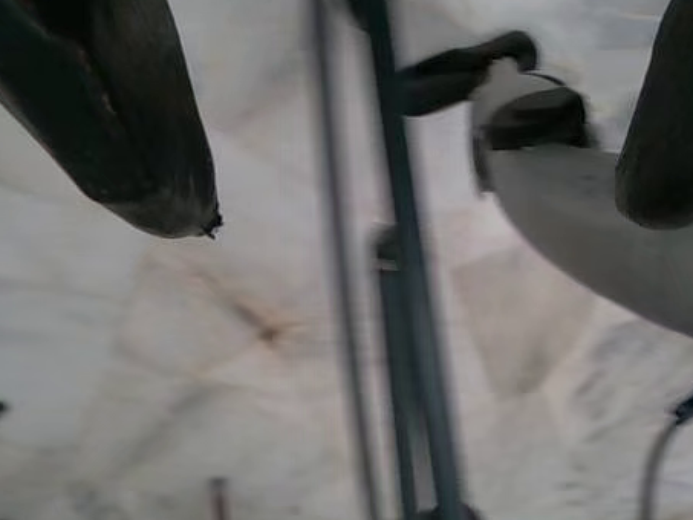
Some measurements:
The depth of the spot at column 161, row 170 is 76mm.
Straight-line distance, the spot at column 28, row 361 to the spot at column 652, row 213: 1020mm.
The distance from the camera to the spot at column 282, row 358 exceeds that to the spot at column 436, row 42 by 226mm.
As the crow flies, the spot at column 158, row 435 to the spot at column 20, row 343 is 266mm.
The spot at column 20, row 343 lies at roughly 930mm from the camera.
